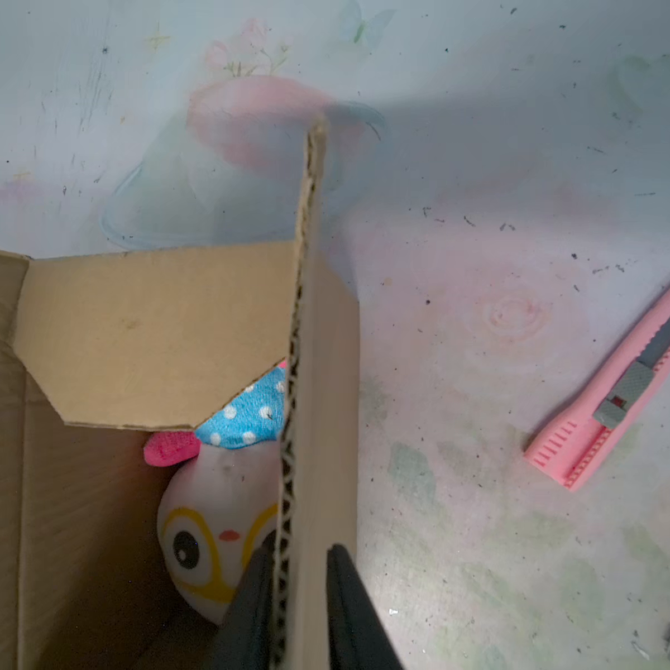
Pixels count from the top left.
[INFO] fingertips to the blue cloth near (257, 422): 4.9 inches
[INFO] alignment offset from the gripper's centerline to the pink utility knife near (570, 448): Right 7.1 inches, down 2.9 inches
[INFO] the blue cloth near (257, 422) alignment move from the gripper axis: Left 0.7 inches, down 1.8 inches
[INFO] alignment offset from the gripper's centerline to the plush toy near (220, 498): Left 1.6 inches, down 3.4 inches
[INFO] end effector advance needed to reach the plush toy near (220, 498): 4.0 inches
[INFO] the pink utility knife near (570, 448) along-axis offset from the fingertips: 5.1 inches
